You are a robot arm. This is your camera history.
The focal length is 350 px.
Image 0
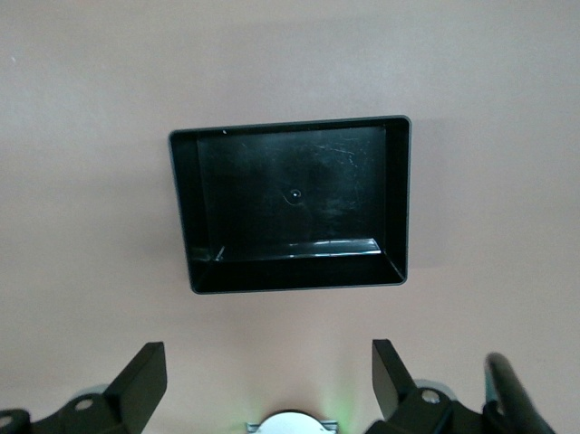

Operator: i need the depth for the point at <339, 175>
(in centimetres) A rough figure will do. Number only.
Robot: 57
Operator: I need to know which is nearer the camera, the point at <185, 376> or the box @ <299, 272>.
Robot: box @ <299, 272>
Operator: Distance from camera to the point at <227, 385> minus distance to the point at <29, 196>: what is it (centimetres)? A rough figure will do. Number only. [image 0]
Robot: 10
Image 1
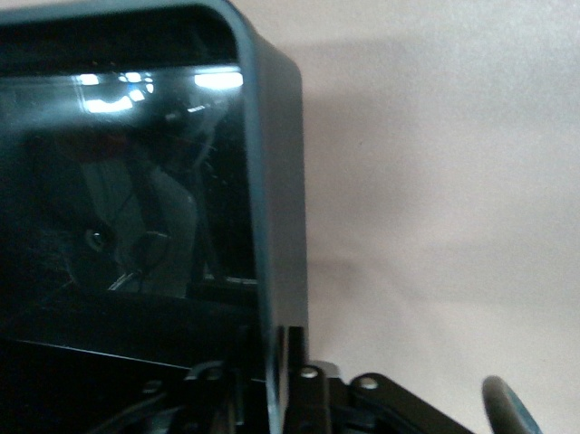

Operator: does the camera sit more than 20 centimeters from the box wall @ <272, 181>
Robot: No
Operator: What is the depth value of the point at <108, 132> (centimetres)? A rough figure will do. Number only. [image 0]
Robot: 57
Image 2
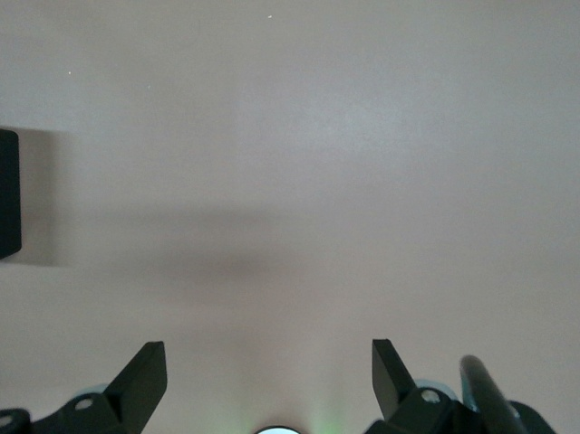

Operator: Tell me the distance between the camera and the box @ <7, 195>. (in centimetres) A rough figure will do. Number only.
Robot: 60
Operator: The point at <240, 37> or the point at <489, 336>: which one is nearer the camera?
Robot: point at <240, 37>
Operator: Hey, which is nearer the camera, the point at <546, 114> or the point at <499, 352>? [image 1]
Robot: point at <546, 114>
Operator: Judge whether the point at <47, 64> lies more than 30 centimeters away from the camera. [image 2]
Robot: Yes
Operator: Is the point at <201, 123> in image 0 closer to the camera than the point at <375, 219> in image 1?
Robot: No
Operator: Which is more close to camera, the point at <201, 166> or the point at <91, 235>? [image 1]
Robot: point at <201, 166>
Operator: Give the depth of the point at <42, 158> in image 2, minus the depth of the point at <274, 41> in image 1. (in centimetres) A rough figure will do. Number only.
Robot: 45
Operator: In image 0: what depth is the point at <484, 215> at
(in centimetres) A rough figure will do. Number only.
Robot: 58
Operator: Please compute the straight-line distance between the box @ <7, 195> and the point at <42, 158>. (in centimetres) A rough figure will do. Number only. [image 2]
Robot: 8
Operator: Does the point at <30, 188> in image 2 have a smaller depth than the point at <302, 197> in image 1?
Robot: No
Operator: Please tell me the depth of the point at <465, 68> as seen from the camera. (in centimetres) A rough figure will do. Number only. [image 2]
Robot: 60
